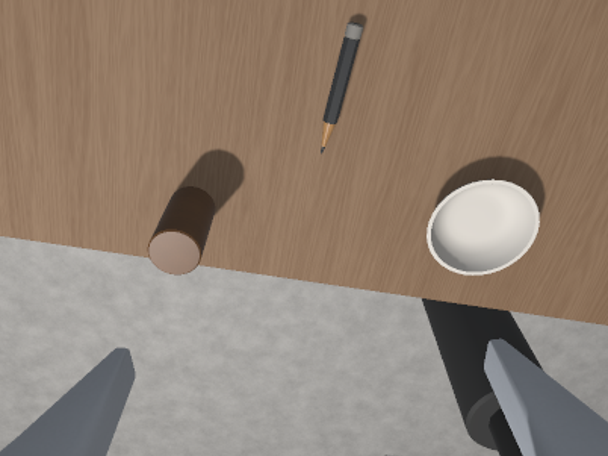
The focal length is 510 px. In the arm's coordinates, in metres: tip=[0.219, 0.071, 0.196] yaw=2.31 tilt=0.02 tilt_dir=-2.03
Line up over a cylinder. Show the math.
Cylinder: pixel (182, 231)
Where the gripper would land: (301, 100)
Offset right in the picture ≈ -0.080 m
Offset up in the picture ≈ -0.065 m
Picture right, in the arm's axes = (cos(yaw), sin(yaw)) = (cos(2.31), sin(2.31)) = (-0.674, 0.739)
Picture up, in the arm's axes = (-sin(yaw), cos(yaw)) = (-0.739, -0.674)
Move = offset right * picture right + offset up * picture up = -0.080 * (-0.674, 0.739) + (-0.065) * (-0.739, -0.674) = (0.102, -0.015) m
Target = tip + move = (0.219, 0.071) + (0.102, -0.015) = (0.321, 0.056) m
Distance to move = sqrt(0.102^2 + (-0.015)^2) = 0.103 m
Lined up to begin with (within 0.02 m)? 0.103 >= 0.02, so no
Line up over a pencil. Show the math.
Pencil: pixel (341, 79)
Where the gripper would land: (301, 100)
Offset right in the picture ≈ 0.027 m
Offset up in the picture ≈ 0.016 m
Picture right, in the arm's axes = (cos(yaw), sin(yaw)) = (cos(2.31), sin(2.31)) = (-0.674, 0.739)
Picture up, in the arm's axes = (-sin(yaw), cos(yaw)) = (-0.739, -0.674)
Move = offset right * picture right + offset up * picture up = 0.027 * (-0.674, 0.739) + 0.016 * (-0.739, -0.674) = (-0.030, 0.009) m
Target = tip + move = (0.219, 0.071) + (-0.030, 0.009) = (0.189, 0.080) m
Distance to move = sqrt((-0.030)^2 + 0.009^2) = 0.031 m
Lined up to begin with (within 0.02 m)? 0.031 >= 0.02, so no
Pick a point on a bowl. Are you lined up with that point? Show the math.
Bowl: pixel (483, 228)
Where the gripper would land: (301, 100)
Offset right in the picture ≈ 0.139 m
Offset up in the picture ≈ -0.105 m
Picture right, in the arm's axes = (cos(yaw), sin(yaw)) = (cos(2.31), sin(2.31)) = (-0.674, 0.739)
Picture up, in the arm's axes = (-sin(yaw), cos(yaw)) = (-0.739, -0.674)
Move = offset right * picture right + offset up * picture up = 0.139 * (-0.674, 0.739) + (-0.105) * (-0.739, -0.674) = (-0.016, 0.173) m
Target = tip + move = (0.219, 0.071) + (-0.016, 0.173) = (0.203, 0.244) m
Distance to move = sqrt((-0.016)^2 + 0.173^2) = 0.174 m
Lined up (within 0.02 m)? 0.174 >= 0.02, so no
